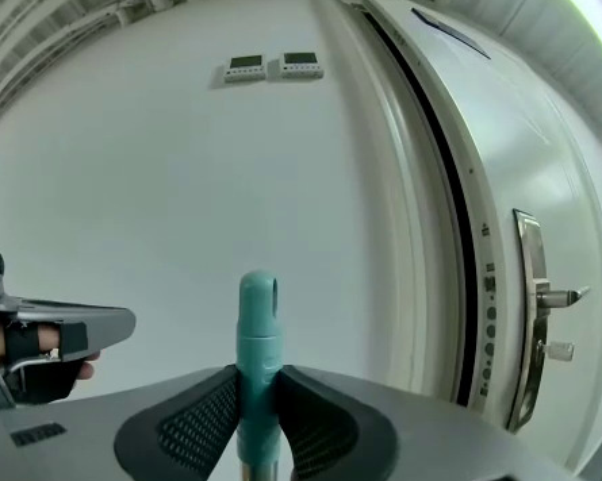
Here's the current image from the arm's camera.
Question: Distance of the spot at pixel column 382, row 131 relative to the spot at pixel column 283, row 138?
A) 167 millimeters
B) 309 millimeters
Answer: A

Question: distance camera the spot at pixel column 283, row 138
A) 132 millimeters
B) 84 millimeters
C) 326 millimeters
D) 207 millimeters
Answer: C

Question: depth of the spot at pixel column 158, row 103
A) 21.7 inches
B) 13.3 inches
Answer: B

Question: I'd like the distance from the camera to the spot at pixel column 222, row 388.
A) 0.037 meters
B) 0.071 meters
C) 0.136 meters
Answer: B

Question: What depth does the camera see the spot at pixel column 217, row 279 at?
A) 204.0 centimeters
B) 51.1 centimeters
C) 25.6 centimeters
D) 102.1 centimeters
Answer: C

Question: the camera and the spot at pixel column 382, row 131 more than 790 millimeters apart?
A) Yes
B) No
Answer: B

